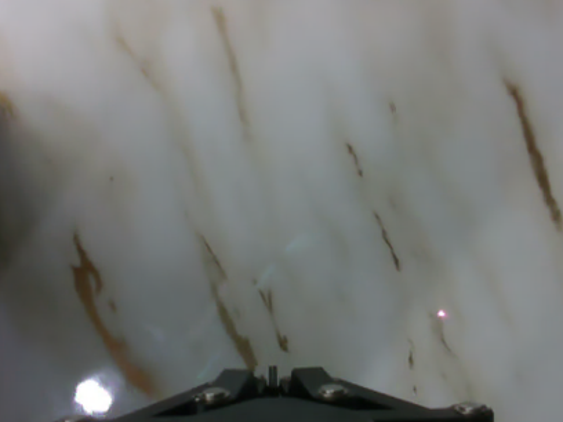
Prompt: what's the real distance the surface at x=226, y=204 to the surface at x=356, y=356
Use metres.
Response: 0.120 m

Prompt: distance camera the surface at x=116, y=206
Use metres.
Response: 0.388 m

Prompt: I'd like the distance from the camera to the surface at x=126, y=294. Use metres.
Response: 0.390 m

Prompt: Tell me the distance from the camera to the surface at x=226, y=204. Use metres.
Response: 0.380 m

Prompt: Estimate the true distance between the surface at x=436, y=254 and the surface at x=126, y=294. Use metres.
Response: 0.191 m

Prompt: How far back from the lens is the surface at x=356, y=356? Use metres.
Response: 0.374 m

